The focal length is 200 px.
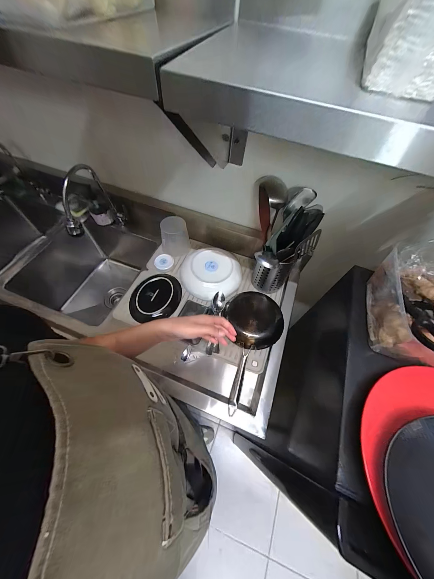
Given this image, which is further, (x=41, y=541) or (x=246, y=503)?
(x=246, y=503)

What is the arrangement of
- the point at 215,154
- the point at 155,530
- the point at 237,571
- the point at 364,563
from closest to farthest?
the point at 155,530 < the point at 364,563 < the point at 215,154 < the point at 237,571

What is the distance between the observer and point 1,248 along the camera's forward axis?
3.476 ft

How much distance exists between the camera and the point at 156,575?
169 mm

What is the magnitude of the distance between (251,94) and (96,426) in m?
0.355

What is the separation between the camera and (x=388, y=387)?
0.315 m

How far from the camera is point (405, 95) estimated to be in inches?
8.79

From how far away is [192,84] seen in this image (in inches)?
9.46

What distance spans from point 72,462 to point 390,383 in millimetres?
411

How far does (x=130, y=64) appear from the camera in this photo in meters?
0.245

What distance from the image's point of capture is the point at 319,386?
60.8cm

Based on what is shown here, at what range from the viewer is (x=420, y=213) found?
0.520 metres

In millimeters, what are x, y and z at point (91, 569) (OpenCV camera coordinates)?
(-87, 193, 140)

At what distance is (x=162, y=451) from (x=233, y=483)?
49.75 inches

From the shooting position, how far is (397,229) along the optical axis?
565 millimetres

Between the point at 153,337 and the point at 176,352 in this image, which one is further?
the point at 176,352

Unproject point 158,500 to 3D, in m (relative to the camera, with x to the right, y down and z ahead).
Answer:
(-0.056, 0.202, 0.196)

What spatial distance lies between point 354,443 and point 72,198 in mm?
1174

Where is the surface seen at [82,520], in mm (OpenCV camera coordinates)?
(-97, 166, 146)

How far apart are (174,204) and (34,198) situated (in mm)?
743

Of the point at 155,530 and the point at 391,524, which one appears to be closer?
the point at 155,530

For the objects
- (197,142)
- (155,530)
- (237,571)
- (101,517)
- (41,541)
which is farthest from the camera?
(237,571)

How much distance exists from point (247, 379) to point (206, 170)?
634 mm
